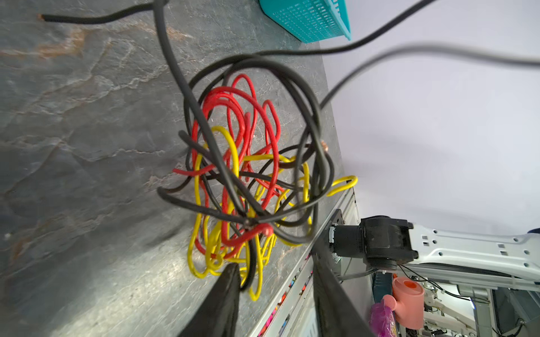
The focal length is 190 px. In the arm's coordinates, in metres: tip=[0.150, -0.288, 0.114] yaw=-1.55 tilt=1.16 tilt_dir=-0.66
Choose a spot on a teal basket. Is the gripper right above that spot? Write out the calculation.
Teal basket: at (315, 20)
Where the gripper would land: (164, 261)
Offset right in the image ~ 0.165 m
Offset up in the image ~ 0.369 m
Image right, in the arm's axes = (cos(yaw), sin(yaw)) = (cos(-1.55), sin(-1.55)) = (0.021, -1.000)
Image up, in the arm's axes = (-sin(yaw), cos(yaw)) = (1.000, 0.021)
Move = offset right * image right + offset up * image up = 0.165 * (0.021, -1.000) + 0.369 * (1.000, 0.021) = (0.372, -0.157) m
New position = tip + move = (0.150, -0.288) + (0.372, -0.157) = (0.522, -0.445) m
Length of the move = sqrt(0.372**2 + (-0.157)**2) = 0.404 m
Lined up (within 0.02 m)? 0.404 >= 0.02, so no
